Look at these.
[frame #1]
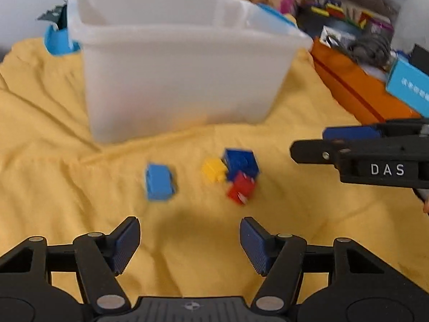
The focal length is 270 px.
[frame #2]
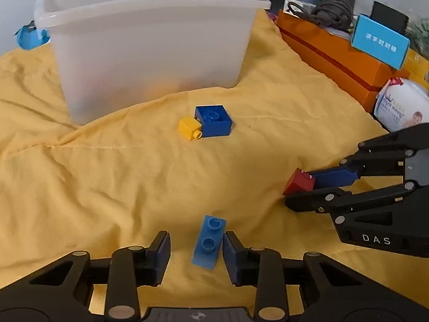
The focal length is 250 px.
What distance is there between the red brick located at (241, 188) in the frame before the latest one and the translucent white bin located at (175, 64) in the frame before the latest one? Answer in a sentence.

The distance of the red brick located at (241, 188) in the frame before the latest one from the translucent white bin located at (175, 64) in the frame before the latest one is about 0.127 meters.

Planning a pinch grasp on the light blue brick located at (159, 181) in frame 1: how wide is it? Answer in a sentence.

Measured across, the light blue brick located at (159, 181) in frame 1 comes to 0.025 meters.

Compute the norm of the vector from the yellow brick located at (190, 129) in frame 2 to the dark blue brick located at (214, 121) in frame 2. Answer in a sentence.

Taking depth into account, the yellow brick located at (190, 129) in frame 2 and the dark blue brick located at (214, 121) in frame 2 are 0.028 meters apart.

